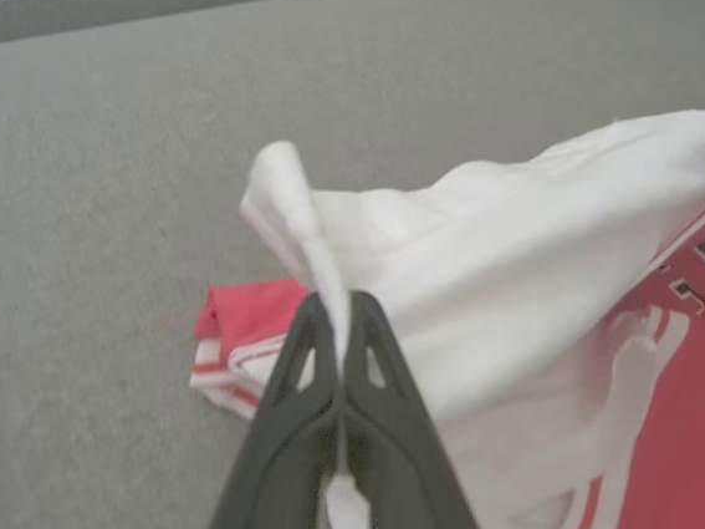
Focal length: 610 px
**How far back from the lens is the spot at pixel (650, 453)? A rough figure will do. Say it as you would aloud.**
twenty-one centimetres

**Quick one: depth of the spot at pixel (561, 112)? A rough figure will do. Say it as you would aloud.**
thirty-three centimetres

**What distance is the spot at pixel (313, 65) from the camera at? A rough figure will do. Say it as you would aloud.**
thirty-three centimetres

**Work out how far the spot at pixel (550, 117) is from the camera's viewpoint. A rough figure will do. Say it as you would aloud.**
thirty-three centimetres

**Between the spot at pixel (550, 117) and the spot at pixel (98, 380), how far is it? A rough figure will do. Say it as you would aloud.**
twenty-six centimetres

